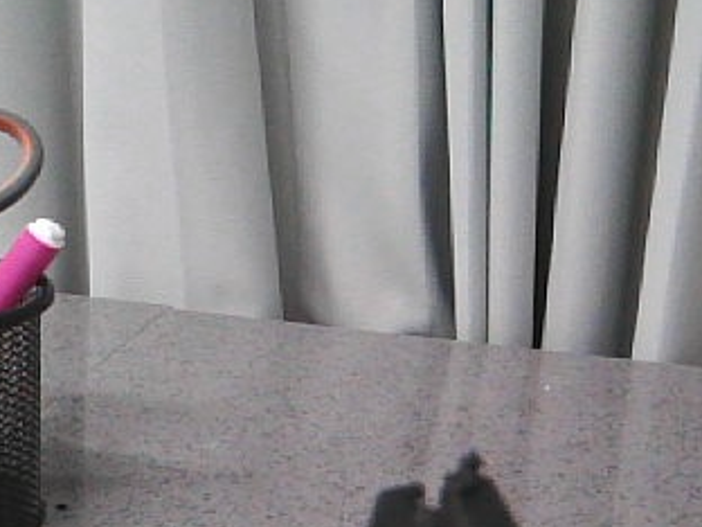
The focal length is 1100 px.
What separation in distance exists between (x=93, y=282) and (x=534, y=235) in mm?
297

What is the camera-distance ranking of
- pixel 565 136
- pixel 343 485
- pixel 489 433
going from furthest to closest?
pixel 565 136 > pixel 489 433 > pixel 343 485

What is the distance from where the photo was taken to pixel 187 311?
72.2 centimetres

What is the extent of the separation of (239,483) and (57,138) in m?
0.349

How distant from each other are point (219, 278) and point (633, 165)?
276mm

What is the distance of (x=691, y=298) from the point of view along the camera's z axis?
0.680 meters

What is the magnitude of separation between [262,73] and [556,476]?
1.108ft

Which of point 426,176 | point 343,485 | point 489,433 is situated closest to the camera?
point 343,485

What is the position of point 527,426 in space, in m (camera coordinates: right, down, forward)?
(0.092, 0.085, 0.569)

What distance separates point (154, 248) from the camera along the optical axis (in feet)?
2.405

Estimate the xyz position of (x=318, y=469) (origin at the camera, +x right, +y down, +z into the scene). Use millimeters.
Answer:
(-15, 95, 509)

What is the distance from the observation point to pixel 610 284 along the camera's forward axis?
0.692m

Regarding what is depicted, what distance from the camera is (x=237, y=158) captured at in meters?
0.712

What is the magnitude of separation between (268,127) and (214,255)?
0.091m

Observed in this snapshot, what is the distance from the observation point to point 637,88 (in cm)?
65.8

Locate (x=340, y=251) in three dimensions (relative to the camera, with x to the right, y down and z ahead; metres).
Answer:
(-0.007, -0.008, 0.754)

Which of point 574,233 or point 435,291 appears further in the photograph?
point 435,291

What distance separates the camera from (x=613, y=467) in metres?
0.524

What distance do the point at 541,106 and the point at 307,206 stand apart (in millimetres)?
172

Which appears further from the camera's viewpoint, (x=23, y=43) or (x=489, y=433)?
(x=23, y=43)

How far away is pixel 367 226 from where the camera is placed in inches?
29.33

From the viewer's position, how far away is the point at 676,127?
2.139 ft

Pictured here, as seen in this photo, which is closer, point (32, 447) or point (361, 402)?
point (32, 447)
